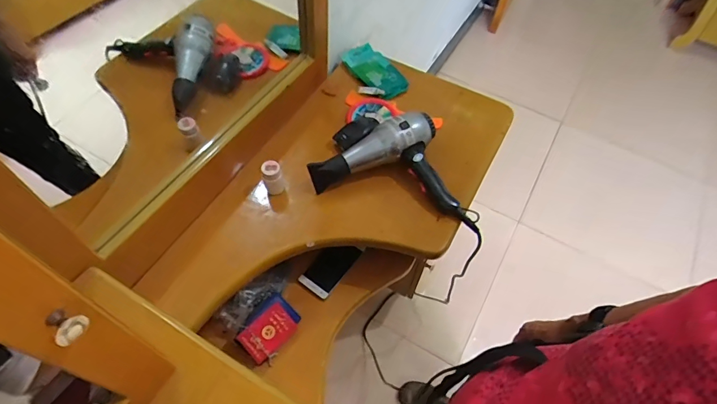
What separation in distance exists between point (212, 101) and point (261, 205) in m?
0.288

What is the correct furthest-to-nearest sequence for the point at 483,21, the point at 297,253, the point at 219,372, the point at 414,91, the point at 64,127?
the point at 483,21 → the point at 64,127 → the point at 414,91 → the point at 297,253 → the point at 219,372

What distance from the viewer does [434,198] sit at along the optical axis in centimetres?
78.3

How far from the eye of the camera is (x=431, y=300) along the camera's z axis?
136.1 centimetres

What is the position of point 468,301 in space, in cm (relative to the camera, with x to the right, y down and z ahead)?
(36.4, 32.8, 138.6)

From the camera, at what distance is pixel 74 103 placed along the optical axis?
1709 mm

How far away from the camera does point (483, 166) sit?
39.27 inches

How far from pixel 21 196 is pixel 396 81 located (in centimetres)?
71.5

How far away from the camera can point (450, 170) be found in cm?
103.0

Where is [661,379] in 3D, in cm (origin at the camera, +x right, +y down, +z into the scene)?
(15.3, 9.0, 21.2)

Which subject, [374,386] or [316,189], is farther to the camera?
[374,386]

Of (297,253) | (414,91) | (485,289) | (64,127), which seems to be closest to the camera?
(297,253)

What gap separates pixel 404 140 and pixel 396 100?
170 mm

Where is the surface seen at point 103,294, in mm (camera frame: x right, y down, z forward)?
(-326, 118, 536)

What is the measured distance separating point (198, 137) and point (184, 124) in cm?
3.5

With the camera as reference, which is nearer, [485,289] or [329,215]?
[329,215]

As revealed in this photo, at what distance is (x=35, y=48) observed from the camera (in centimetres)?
165.3

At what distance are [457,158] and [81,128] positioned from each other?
1.604 m

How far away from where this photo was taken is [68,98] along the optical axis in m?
1.706

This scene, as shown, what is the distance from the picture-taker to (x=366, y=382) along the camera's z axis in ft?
4.036

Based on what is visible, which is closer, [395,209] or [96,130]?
[395,209]

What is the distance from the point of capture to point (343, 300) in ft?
2.678

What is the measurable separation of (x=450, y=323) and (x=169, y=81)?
3.523ft
